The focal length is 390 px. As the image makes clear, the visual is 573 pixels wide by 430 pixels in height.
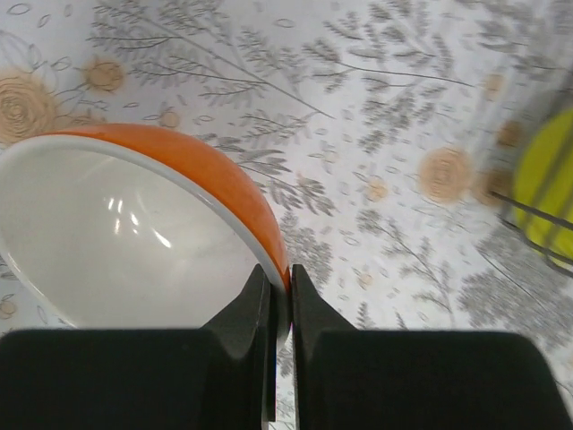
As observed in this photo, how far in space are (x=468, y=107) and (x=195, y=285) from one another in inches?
8.64

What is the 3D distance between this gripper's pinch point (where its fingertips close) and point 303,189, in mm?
122

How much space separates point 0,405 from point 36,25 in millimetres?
261

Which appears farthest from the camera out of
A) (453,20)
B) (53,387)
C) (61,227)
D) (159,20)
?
(453,20)

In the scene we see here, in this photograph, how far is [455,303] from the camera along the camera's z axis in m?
0.299

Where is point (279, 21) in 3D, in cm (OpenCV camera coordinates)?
(-0.4, -12.0, 23.9)

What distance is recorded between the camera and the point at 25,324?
10.18 inches

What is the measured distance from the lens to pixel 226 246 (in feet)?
0.550

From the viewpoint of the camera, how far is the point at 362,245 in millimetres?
279

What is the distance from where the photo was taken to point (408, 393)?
0.101 ft

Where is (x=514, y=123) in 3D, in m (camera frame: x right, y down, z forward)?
(0.163, -0.066, 0.273)

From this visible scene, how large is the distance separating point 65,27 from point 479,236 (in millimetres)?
310

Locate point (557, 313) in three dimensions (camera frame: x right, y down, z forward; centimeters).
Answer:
(22.5, 8.1, 31.4)

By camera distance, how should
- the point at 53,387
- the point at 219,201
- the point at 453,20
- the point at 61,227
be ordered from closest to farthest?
1. the point at 53,387
2. the point at 219,201
3. the point at 61,227
4. the point at 453,20

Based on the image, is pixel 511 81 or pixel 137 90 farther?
pixel 511 81

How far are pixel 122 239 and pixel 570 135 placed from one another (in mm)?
257

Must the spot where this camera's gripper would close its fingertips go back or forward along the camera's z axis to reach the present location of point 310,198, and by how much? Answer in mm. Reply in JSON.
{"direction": "forward", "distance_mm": 117}

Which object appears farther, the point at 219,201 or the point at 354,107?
the point at 354,107

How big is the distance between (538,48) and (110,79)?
285mm

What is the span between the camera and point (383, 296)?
0.950 ft

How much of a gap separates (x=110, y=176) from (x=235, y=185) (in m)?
0.063

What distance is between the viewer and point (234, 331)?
81 mm

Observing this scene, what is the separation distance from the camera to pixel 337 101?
25.4 cm

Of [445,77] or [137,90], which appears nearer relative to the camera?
[137,90]

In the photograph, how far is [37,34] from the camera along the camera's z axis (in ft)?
0.737

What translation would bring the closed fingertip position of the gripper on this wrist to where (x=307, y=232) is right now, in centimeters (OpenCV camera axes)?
(1.6, -0.8, 12.2)

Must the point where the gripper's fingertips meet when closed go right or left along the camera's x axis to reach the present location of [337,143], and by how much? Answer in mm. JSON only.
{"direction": "right", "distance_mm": 36}
